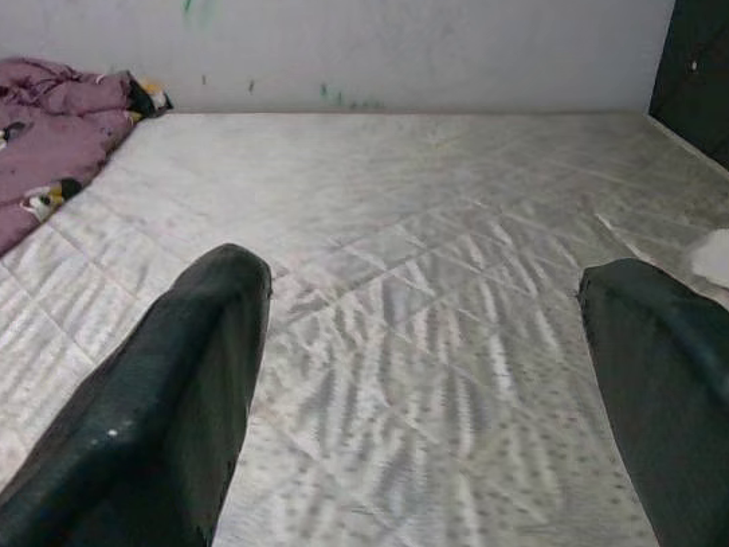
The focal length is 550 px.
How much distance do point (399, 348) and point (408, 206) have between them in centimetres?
37.3

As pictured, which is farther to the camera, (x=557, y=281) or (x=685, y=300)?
(x=557, y=281)

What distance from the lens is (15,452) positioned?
567 mm

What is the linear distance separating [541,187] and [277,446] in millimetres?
727

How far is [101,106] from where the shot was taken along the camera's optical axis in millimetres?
1292

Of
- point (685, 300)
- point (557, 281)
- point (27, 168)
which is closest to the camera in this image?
point (685, 300)

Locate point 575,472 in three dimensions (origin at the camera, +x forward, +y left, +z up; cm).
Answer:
(52.9, -20.4, -19.2)

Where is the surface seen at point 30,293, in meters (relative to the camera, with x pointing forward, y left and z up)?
(0.786, 0.469, -0.028)

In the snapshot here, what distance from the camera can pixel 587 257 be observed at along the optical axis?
2.752 ft

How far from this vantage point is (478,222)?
0.93m

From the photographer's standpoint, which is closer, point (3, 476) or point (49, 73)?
point (3, 476)

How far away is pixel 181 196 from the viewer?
102.1 centimetres

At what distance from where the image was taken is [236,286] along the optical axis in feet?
0.27

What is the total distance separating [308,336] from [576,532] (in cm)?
36.6

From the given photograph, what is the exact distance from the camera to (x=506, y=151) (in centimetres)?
118.3

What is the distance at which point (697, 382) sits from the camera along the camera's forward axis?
0.07 meters

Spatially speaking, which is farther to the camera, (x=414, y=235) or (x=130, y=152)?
(x=130, y=152)

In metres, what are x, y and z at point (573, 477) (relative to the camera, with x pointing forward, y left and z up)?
(0.523, -0.201, -0.195)

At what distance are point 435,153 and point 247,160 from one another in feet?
1.32

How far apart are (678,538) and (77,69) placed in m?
1.62

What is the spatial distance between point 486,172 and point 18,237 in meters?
0.84

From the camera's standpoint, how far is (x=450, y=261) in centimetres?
82.9

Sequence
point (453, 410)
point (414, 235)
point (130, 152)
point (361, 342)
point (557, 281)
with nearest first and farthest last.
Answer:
point (453, 410) < point (361, 342) < point (557, 281) < point (414, 235) < point (130, 152)
